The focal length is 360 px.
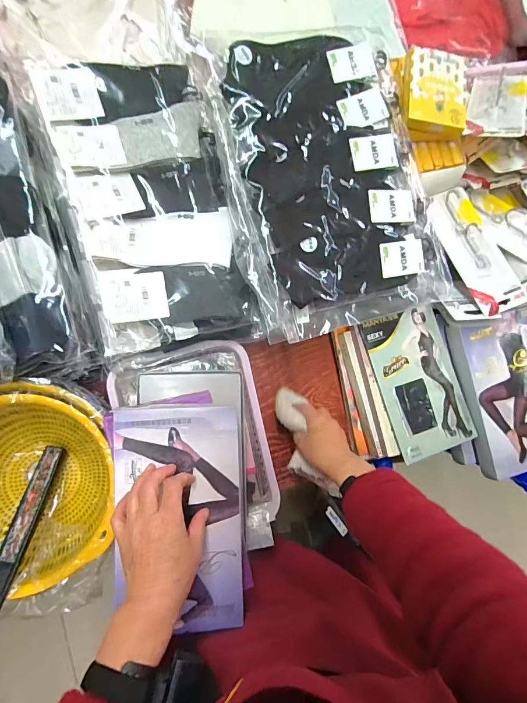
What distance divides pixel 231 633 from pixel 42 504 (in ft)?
1.03

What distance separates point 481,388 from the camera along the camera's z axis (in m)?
0.61

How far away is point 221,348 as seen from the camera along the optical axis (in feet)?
1.96

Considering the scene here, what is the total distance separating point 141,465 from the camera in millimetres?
442

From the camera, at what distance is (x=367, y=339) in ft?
2.00

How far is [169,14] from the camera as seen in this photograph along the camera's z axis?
70.3cm

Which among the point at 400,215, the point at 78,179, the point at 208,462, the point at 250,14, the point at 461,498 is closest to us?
the point at 208,462

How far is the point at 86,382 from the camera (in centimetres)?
59.6

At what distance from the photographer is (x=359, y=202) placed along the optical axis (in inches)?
21.96

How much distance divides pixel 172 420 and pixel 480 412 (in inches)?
19.78

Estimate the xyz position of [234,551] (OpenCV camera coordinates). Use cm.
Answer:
(-3.6, 25.1, 44.8)

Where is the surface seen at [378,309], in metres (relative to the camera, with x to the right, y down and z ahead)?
(0.189, -0.067, 0.603)

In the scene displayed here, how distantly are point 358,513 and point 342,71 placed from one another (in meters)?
0.65

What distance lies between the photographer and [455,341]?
2.030 ft

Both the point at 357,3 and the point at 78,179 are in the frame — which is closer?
the point at 78,179

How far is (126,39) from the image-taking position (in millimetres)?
683

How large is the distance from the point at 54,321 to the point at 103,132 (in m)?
0.28

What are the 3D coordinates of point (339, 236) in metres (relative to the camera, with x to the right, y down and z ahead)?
(0.113, -0.170, 0.547)

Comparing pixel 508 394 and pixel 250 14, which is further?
pixel 250 14

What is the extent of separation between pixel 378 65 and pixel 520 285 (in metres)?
0.43

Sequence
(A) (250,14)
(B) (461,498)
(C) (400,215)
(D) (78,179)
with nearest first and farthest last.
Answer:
(D) (78,179)
(C) (400,215)
(A) (250,14)
(B) (461,498)

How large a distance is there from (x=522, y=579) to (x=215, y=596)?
325 millimetres

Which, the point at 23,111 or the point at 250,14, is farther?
the point at 250,14
